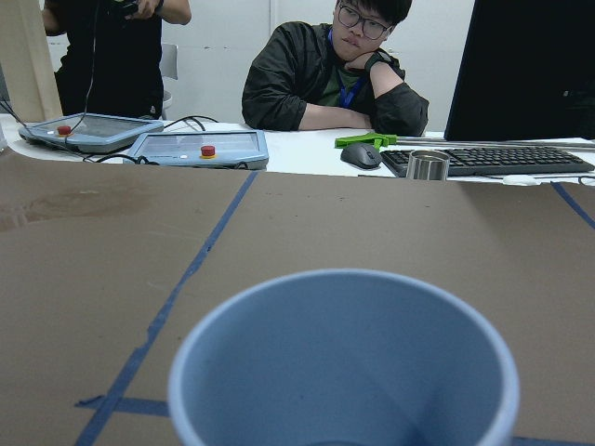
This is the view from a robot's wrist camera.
Tell me the distance between point (x=521, y=188) and point (x=370, y=63). Give it in millimetres.
746 millimetres
Tell me the distance between point (x=226, y=276) and point (x=320, y=56). Give it in millimetres.
1026 millimetres
Tell me the distance between point (x=183, y=220) and point (x=161, y=46). Give it in millimetres.
1444 millimetres
Point (x=521, y=188) is less than 1000 millimetres from camera, true? (yes/no)
yes
Which is more close to camera, point (x=226, y=276) or point (x=343, y=275)?
point (x=343, y=275)
So how far away from us is point (x=370, y=63) in this picture in millimetres?
1193 millimetres
In this picture, how far from the camera is point (x=183, y=220) in millimetres?
464 millimetres
